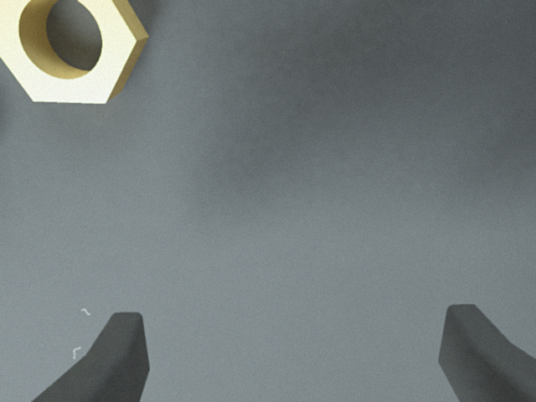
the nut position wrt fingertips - 7.7 cm left / 7.4 cm up / 4.2 cm forward.
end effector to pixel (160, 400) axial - 6.1 cm.
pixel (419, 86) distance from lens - 16.5 cm.
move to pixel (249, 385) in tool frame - 1.6 cm left / 7.9 cm down / 6.2 cm forward.
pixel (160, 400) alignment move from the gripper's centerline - 6.1 cm left / 8.7 cm down.
